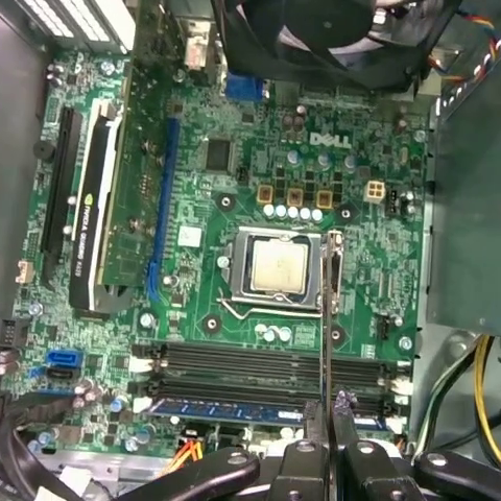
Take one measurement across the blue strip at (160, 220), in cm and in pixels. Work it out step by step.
Real size ≈ 11.1 cm
Endpoints: (151, 300), (173, 118)
Apparent size = √((173 - 151)² + (300 - 118)²) = 183 px
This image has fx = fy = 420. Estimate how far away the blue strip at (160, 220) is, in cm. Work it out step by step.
Distance = focal length · real size / apparent size = 420 · 11.1 / 183 = 25.5 cm
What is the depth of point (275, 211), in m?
0.258
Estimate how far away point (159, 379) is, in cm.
23.8
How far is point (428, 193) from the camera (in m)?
0.274
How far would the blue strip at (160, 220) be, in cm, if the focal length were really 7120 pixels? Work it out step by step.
Distance = focal length · real size / apparent size = 7120 · 11.1 / 183 = 431.9 cm
